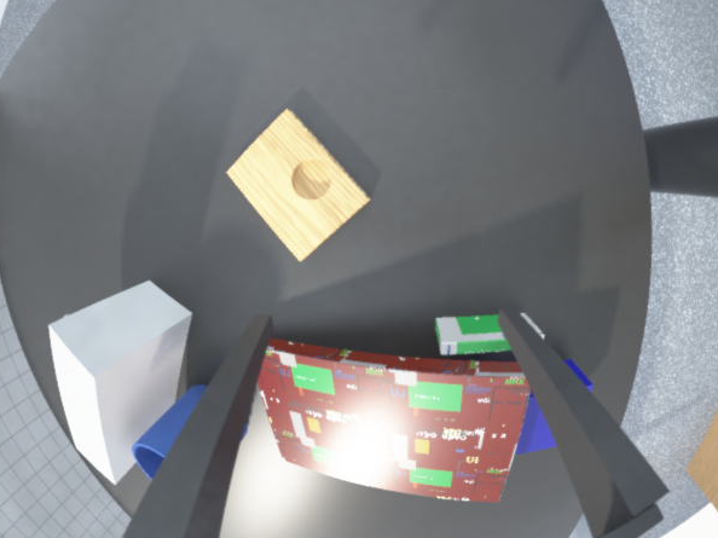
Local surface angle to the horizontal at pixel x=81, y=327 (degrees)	90
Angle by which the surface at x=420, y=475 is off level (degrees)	14
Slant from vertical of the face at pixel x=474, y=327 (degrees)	0
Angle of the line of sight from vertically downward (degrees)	17
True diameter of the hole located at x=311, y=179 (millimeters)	27
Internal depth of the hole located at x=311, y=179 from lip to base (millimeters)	7
